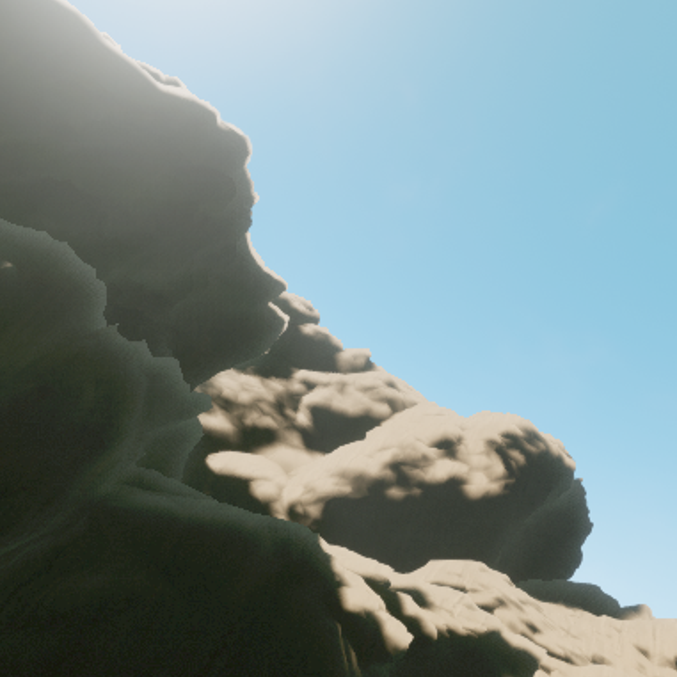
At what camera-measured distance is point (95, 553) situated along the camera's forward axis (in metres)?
21.6

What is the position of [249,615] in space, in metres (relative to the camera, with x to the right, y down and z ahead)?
(-3.07, 10.11, 22.90)

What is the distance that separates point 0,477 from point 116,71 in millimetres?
29002

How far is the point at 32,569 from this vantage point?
2141cm

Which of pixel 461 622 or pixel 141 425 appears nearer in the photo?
pixel 141 425

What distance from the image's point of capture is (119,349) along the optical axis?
21.7 meters

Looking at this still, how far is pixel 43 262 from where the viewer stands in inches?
788

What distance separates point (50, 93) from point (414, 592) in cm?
3461

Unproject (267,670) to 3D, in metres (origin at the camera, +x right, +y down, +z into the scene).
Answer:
(-2.31, 11.69, 22.16)

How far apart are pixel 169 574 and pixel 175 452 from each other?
14.7 meters

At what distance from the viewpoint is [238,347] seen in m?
57.6

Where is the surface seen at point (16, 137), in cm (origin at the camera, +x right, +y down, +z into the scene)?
(-1753, -1133, 3298)

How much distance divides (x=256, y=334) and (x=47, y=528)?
38209 mm

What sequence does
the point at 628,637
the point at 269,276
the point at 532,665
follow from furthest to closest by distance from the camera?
the point at 628,637 → the point at 269,276 → the point at 532,665

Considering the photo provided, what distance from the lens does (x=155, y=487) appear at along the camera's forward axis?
2697cm

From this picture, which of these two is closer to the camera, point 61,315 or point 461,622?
point 61,315

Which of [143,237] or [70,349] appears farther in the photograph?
[143,237]

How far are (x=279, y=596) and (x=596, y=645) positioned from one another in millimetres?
50263

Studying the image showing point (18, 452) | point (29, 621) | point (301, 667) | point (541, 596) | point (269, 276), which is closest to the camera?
point (18, 452)

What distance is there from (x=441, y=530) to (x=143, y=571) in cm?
6260

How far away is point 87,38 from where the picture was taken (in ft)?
116

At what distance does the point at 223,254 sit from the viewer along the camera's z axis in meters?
48.3

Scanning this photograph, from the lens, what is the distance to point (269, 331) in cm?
5921
